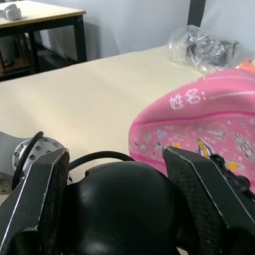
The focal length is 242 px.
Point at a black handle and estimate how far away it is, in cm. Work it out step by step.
Position in the image: (126, 224)
Edge pixels: (62, 231), (180, 222)
Span in pixels = √((180 − 62)² + (231 − 222)²) = 118 px
Physical span ≈ 3.6 cm
Distance = focal length × physical span / span in pixels = 242 × 3.6 / 118 = 7.4 cm
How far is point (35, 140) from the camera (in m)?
0.235
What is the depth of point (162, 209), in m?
0.072
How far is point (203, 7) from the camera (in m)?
0.850
